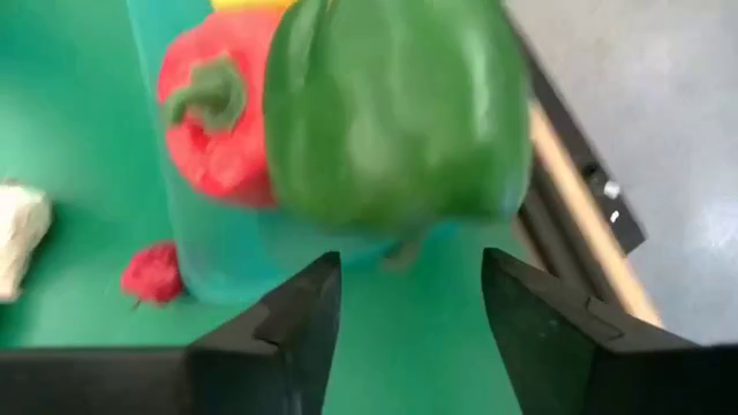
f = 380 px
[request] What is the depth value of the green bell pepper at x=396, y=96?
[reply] 88 mm
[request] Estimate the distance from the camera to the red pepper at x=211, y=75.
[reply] 144 mm
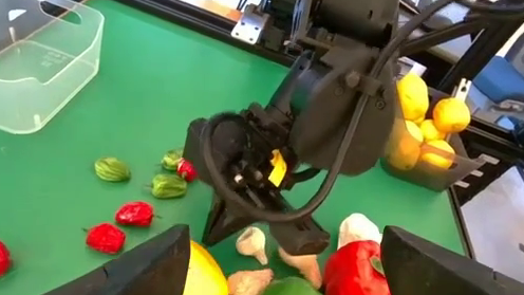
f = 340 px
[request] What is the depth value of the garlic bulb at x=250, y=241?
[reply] 370 mm
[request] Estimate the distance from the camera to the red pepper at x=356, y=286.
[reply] 320 mm
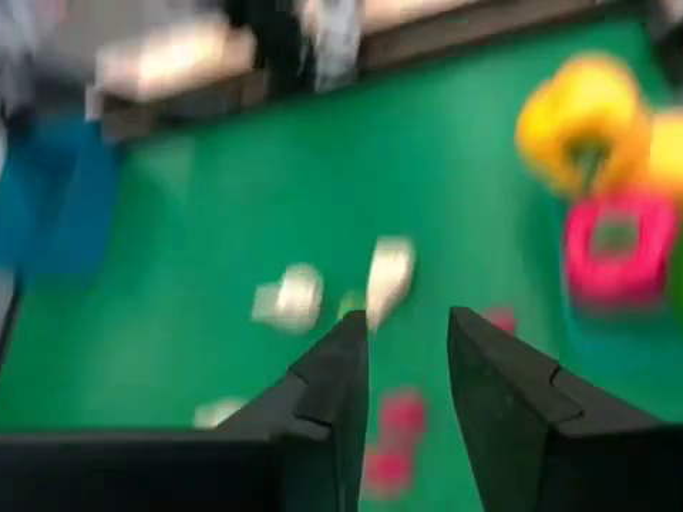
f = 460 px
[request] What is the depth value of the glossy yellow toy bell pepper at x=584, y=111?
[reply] 286 mm
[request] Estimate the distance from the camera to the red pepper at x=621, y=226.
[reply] 299 mm
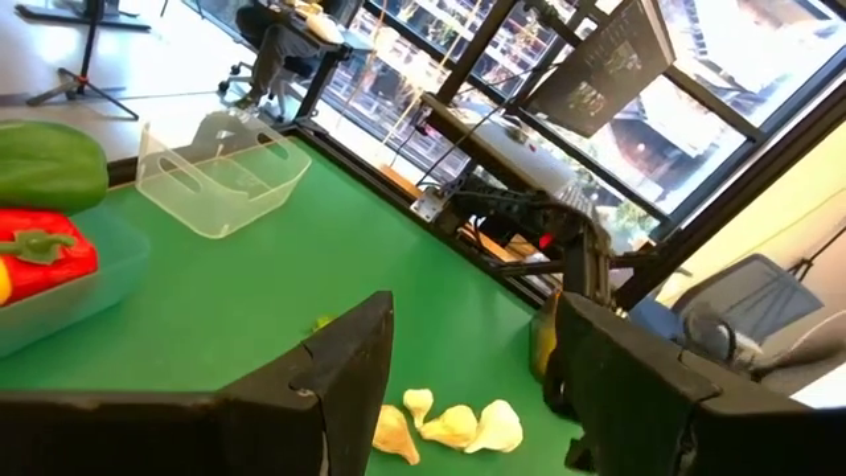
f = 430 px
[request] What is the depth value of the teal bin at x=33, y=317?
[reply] 304 mm
